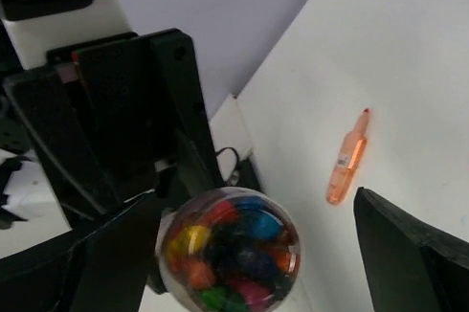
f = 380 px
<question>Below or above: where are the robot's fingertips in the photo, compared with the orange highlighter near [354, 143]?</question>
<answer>Below.</answer>
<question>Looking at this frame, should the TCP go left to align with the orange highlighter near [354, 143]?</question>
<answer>No.</answer>
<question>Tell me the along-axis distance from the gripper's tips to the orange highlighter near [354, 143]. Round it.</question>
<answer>19 centimeters.</answer>
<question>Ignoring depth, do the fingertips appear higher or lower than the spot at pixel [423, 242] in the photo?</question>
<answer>Higher.</answer>
